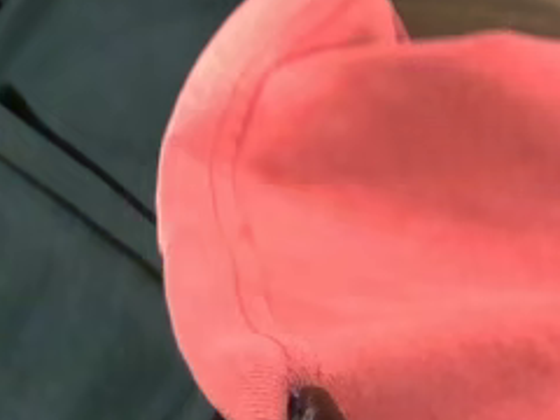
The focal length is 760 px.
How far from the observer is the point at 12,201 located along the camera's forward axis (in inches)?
9.47

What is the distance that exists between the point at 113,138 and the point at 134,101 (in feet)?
0.045

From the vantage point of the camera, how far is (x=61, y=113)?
0.793 feet

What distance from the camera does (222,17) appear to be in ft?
0.775

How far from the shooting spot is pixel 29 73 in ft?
0.799

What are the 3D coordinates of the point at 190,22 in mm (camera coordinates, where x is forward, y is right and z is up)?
(238, -29, 60)

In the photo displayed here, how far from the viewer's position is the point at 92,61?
0.792 ft

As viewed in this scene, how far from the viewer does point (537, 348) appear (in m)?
0.184

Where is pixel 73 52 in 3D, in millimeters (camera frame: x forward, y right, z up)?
(242, -67, 51)

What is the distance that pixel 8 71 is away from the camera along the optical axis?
0.244m

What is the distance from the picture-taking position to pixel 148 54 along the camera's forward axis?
0.239 meters

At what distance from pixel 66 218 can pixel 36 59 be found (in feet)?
0.175

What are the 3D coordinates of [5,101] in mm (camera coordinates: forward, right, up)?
(244, -89, 35)

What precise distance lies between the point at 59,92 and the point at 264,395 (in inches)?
6.98

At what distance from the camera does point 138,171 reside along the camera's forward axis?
238 mm
